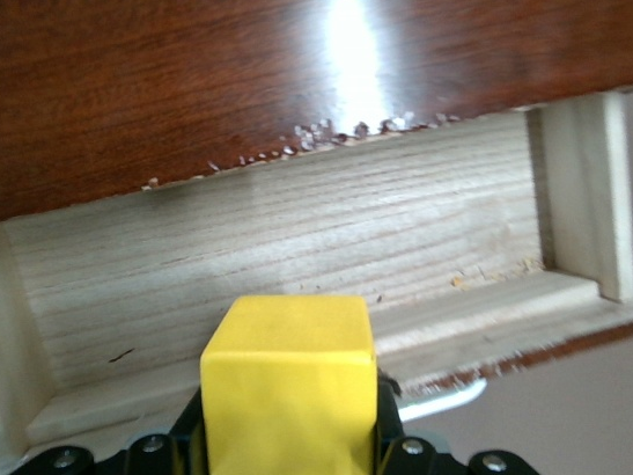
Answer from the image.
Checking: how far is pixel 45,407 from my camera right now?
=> about 229 mm
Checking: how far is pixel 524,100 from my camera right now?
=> about 171 mm
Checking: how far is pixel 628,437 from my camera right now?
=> about 444 mm
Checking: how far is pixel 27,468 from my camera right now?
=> about 106 mm
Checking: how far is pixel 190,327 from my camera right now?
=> about 249 mm
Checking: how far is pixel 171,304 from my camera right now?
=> about 246 mm
